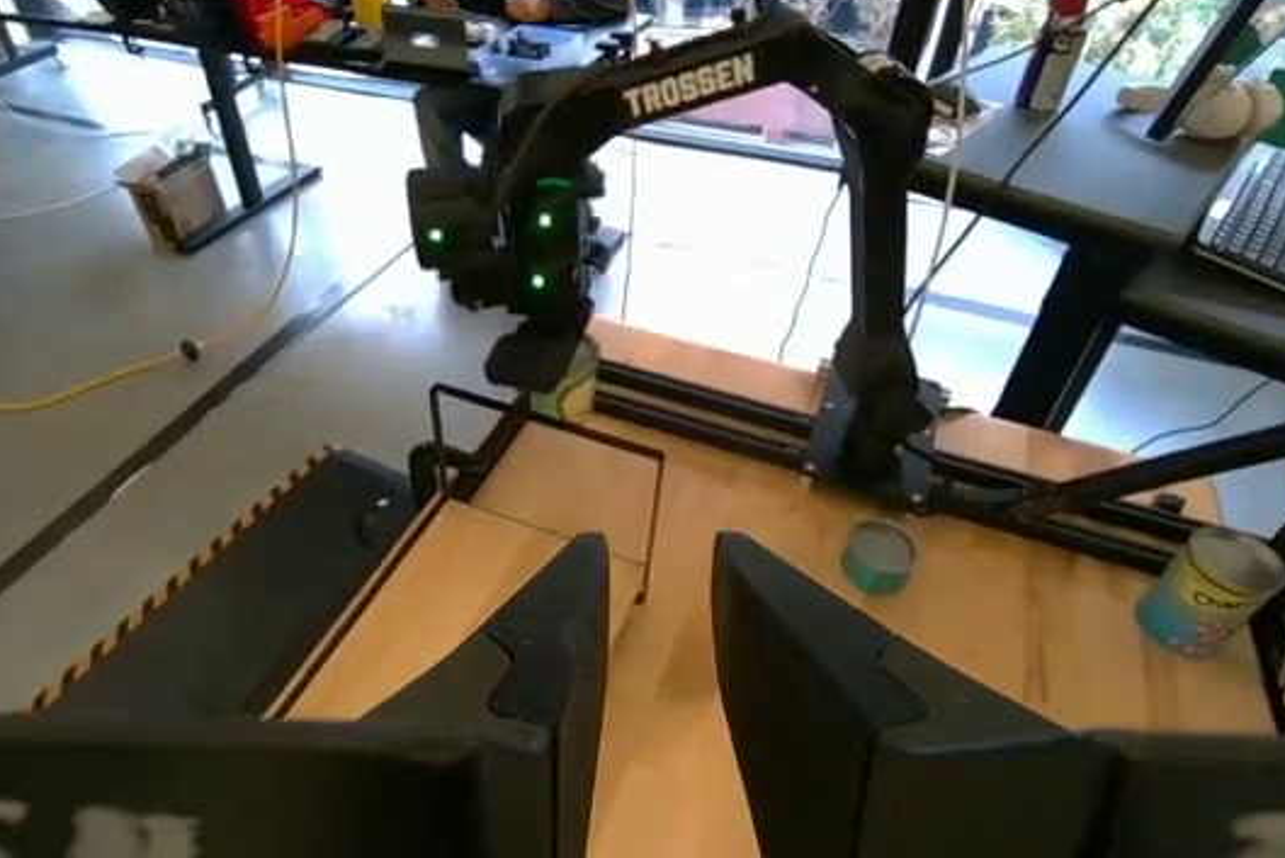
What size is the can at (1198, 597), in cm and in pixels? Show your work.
Actual span ≈ 11.3 cm
Opposite edges: (1157, 639), (1257, 540)
Apparent span = √((1257 - 1157)² + (639 - 540)²) = 141 px
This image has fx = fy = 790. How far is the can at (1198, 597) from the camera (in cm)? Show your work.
Distance = focal length · actual span / apparent span = 790 · 11.3 / 141 = 63.3 cm
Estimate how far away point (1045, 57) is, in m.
1.168
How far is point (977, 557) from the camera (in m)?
0.756
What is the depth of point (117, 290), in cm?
268.4
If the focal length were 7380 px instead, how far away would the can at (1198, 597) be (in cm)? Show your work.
Distance = focal length · actual span / apparent span = 7380 · 11.3 / 141 = 591.4 cm
